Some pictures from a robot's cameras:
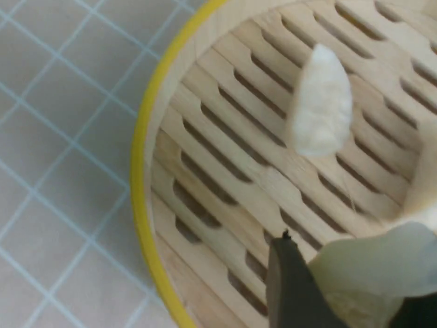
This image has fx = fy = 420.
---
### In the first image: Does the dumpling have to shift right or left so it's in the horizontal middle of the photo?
Left.

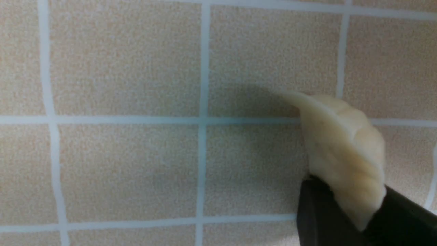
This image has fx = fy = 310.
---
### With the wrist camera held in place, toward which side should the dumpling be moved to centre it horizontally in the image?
Left.

